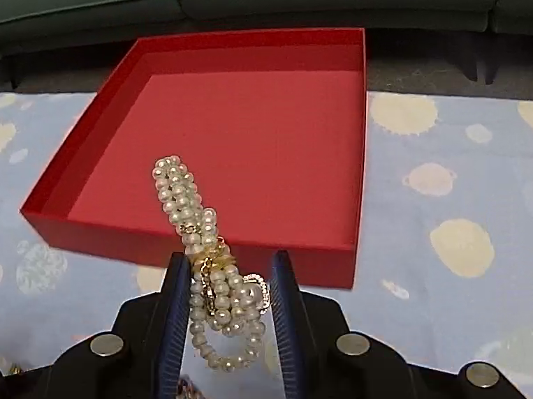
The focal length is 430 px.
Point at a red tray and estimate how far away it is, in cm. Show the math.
Position in the image: (264, 112)
Edges: (70, 133), (363, 159)
Apparent span = √((363 − 70)² + (159 − 133)²) = 294 px
Real span ≈ 24.8 cm
Distance from the camera = focal length × real span / apparent span = 430 × 24.8 / 294 = 36.3 cm
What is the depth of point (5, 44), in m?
1.182
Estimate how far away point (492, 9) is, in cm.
75.6
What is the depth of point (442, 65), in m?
0.992
